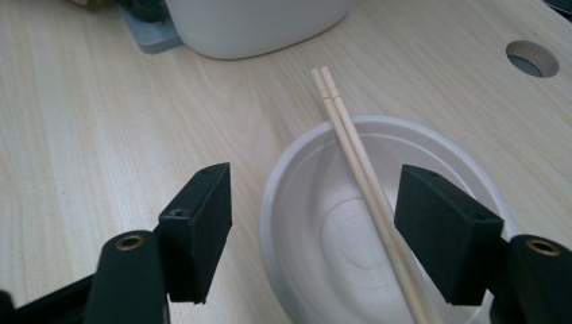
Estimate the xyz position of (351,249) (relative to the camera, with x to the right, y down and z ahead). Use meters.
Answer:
(0.041, 0.054, 0.183)

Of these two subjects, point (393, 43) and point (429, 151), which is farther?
point (393, 43)

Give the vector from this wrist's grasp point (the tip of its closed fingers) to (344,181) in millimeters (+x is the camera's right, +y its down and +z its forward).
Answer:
(30, 6, 84)

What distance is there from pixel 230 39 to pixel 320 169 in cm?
12.8

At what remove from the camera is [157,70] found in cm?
24.1

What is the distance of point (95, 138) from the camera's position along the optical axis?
0.682ft

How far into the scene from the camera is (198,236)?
0.070 metres

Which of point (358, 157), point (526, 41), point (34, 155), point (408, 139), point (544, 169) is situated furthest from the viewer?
point (526, 41)

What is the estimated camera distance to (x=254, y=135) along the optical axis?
0.217 meters

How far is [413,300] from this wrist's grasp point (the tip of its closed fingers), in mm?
66

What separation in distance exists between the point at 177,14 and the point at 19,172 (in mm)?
153

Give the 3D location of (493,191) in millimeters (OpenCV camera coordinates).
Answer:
(113, 16, 159)

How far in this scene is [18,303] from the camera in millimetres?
158

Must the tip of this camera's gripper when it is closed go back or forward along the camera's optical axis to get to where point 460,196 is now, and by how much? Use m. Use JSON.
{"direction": "back", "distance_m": 0.035}

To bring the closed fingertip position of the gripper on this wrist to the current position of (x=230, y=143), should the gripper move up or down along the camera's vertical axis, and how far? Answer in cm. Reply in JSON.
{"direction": "up", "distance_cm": 2.0}

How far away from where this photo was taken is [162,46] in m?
0.247

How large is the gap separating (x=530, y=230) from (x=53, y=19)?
0.417 metres

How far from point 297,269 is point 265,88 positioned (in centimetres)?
14.3

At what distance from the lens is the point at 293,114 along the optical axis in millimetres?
229

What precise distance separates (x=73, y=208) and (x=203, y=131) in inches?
3.75

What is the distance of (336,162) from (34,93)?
0.233 metres

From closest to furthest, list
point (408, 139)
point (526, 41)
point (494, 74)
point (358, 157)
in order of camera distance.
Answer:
point (358, 157) → point (408, 139) → point (494, 74) → point (526, 41)

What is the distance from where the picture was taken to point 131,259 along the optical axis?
59 mm

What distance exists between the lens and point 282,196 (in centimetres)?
15.6

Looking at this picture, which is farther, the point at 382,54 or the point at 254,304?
the point at 382,54

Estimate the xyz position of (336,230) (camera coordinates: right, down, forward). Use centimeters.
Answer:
(3.2, 4.3, 18.8)

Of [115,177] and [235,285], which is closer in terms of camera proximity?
[235,285]
